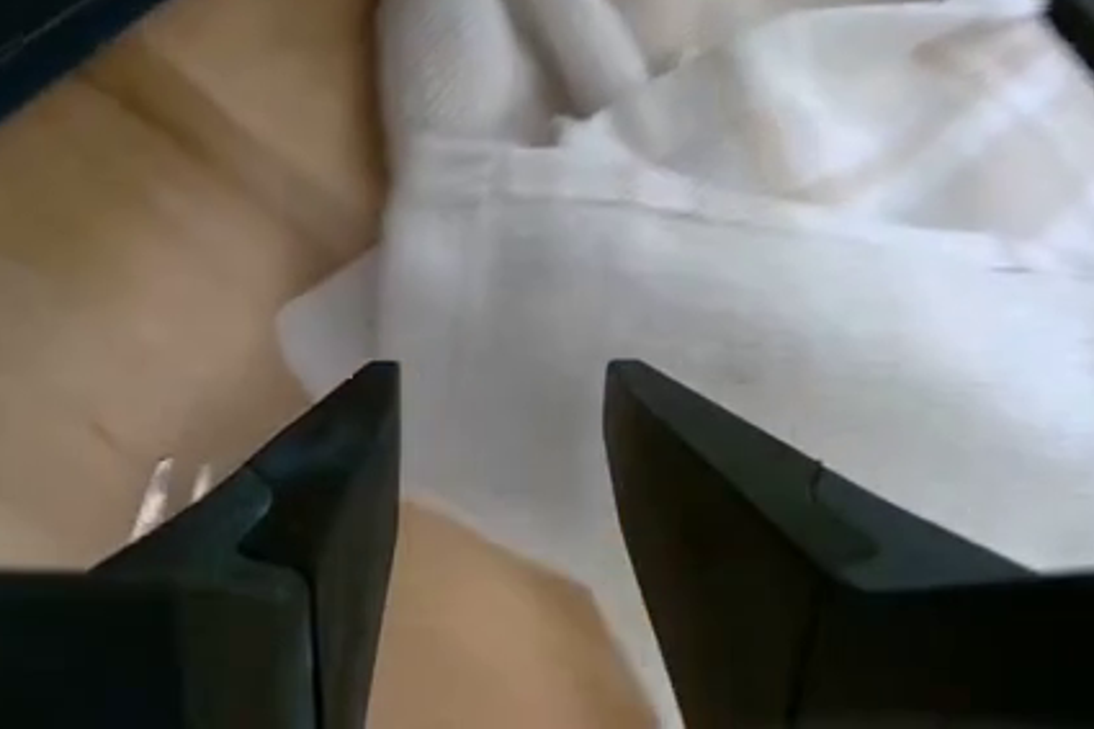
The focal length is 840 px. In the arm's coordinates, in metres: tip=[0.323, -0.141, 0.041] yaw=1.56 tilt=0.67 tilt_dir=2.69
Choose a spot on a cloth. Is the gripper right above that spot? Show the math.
Cloth: pixel (776, 171)
Going straight down, the gripper lands at: (422, 418)
Error right in the image ≈ 0.057 m
Error up in the image ≈ 0.044 m
Image right, in the arm's axes = (cos(yaw), sin(yaw)) = (cos(1.56), sin(1.56)) = (0.011, 1.000)
Image up, in the arm's axes = (-sin(yaw), cos(yaw)) = (-1.000, 0.011)
Move = error right * image right + error up * image up = 0.057 * (0.011, 1.000) + 0.044 * (-1.000, 0.011) = (-0.043, 0.057) m
Target = tip + move = (0.323, -0.141) + (-0.043, 0.057) = (0.280, -0.084) m
Distance to move = sqrt((-0.043)^2 + 0.057^2) = 0.071 m
Lined up (within 0.02 m)? 0.071 >= 0.02, so no
